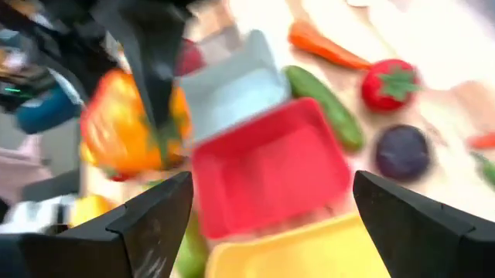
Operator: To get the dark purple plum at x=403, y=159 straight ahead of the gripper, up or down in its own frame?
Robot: Down
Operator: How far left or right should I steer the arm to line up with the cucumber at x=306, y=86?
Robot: 0.066 m right
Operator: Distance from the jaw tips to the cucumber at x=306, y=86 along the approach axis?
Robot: 0.254 m
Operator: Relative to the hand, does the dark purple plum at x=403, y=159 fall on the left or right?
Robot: Right
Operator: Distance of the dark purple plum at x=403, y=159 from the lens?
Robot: 0.259 m
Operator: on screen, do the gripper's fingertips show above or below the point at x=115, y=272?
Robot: Above
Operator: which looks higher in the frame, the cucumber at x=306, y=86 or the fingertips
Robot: The cucumber at x=306, y=86
